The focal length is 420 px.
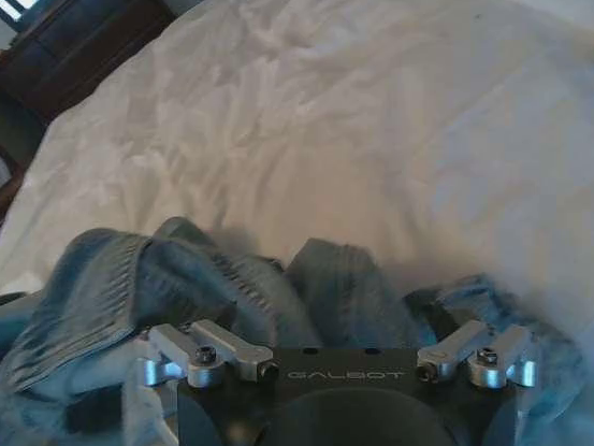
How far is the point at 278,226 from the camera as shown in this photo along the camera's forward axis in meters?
0.480

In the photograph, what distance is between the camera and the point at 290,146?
0.564 meters

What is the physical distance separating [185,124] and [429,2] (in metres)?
0.453

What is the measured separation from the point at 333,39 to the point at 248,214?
329 millimetres

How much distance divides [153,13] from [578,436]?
10.412 feet

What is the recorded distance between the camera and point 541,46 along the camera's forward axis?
1.255 ft

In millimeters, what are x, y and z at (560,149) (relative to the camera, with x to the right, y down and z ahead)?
(204, -57, 316)

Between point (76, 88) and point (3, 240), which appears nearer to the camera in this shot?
point (3, 240)

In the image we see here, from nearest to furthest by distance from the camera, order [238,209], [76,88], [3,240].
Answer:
1. [238,209]
2. [3,240]
3. [76,88]

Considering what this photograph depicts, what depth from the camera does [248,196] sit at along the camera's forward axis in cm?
55.2

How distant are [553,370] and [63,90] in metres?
3.323

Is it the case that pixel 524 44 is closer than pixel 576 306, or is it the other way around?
pixel 576 306

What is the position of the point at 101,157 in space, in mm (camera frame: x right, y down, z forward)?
(-441, -148, 957)

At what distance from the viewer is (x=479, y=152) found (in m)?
0.361

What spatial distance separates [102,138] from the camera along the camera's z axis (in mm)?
1051

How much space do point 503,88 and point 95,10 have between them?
300.2cm

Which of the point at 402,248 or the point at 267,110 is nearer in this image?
the point at 402,248

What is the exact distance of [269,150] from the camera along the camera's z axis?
595mm

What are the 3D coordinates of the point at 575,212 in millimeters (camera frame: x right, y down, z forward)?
(194, -7, 285)

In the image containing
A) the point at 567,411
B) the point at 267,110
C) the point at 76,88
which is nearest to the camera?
the point at 567,411

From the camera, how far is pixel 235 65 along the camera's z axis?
0.830 meters

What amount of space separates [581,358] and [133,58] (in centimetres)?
160.3

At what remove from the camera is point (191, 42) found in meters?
1.217
